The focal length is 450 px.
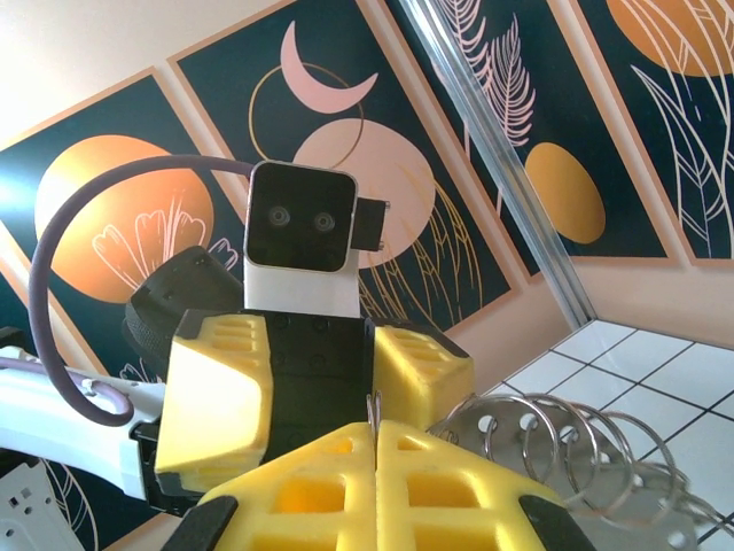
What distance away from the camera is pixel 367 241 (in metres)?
0.195

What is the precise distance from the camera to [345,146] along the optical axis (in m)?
0.763

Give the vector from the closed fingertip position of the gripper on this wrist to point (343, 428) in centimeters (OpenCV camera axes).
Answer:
(-0.6, -0.6, -0.7)

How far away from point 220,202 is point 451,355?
66.1 centimetres

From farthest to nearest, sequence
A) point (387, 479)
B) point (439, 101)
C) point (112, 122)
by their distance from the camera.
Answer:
1. point (439, 101)
2. point (112, 122)
3. point (387, 479)

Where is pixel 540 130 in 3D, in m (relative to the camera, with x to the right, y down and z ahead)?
(0.264, -0.227, 0.684)

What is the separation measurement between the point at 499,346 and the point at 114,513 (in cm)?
71.0

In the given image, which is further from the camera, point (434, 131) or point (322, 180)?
point (434, 131)

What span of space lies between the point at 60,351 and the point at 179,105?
0.430 m

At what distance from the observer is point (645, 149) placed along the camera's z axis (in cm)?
53.2

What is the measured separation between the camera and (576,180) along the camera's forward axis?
674 mm

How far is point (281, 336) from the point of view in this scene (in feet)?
0.590

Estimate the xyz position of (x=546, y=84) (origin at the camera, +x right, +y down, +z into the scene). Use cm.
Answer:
(24.8, -27.0, 62.1)

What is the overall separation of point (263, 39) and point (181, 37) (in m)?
0.125

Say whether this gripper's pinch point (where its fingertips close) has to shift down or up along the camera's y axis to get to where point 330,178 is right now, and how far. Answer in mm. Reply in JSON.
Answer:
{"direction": "up", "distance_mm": 76}

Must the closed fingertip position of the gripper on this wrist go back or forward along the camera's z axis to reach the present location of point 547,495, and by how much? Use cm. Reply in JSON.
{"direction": "back", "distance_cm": 3.0}

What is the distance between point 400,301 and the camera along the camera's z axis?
795 mm

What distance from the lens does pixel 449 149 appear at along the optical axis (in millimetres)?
792

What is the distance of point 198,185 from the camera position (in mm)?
724

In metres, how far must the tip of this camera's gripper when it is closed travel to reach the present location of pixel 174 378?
0.056

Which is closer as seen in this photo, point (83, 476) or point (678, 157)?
point (678, 157)

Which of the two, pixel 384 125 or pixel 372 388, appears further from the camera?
pixel 384 125

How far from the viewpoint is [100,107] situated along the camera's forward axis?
2.253ft

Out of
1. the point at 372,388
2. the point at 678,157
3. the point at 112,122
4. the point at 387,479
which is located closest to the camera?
the point at 387,479

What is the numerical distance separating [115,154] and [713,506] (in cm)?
85.0

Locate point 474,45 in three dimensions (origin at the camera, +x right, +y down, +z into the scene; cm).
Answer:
(17.1, -37.3, 71.5)

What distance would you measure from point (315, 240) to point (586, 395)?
0.560 m
